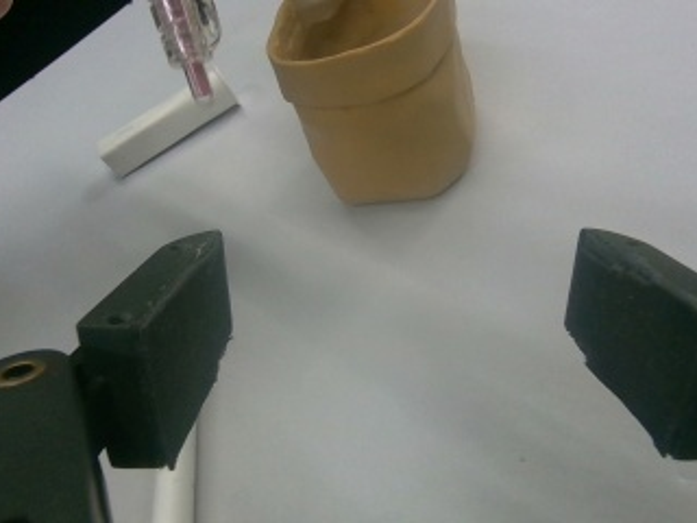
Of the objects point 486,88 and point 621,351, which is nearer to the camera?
point 621,351

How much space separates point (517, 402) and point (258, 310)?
0.109 m

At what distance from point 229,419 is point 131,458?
0.108 m

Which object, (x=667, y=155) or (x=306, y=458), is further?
(x=667, y=155)

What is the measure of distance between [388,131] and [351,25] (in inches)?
2.52

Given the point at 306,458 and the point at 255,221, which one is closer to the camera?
the point at 306,458

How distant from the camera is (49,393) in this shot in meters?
0.062

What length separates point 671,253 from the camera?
156 mm

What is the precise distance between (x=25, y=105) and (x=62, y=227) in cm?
20.4

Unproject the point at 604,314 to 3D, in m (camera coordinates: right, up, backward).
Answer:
(0.048, -0.010, -0.088)

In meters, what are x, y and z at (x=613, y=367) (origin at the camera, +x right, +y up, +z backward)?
(0.049, -0.020, -0.086)

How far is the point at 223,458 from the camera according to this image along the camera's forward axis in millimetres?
167

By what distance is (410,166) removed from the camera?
185 millimetres

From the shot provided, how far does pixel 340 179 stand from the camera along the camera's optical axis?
0.651 feet

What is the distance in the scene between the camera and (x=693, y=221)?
161 mm

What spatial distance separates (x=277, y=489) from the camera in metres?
0.155

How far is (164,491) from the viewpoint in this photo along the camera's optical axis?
0.162 metres
